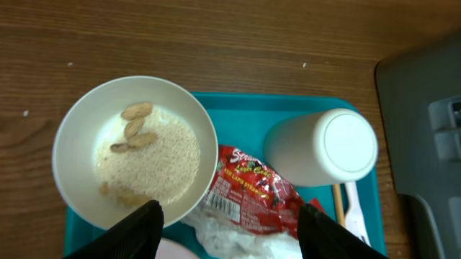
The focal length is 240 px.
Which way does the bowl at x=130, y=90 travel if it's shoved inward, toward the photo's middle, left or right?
right
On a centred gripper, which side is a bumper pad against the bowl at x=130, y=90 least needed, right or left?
right
